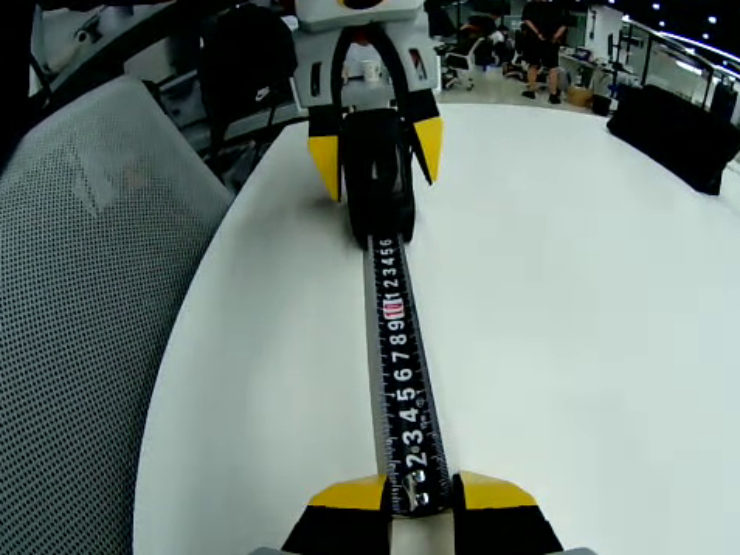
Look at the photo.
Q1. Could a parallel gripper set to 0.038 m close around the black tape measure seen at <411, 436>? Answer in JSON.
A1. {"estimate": true}

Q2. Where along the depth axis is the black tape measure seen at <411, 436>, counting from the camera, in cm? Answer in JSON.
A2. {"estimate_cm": 13.0}

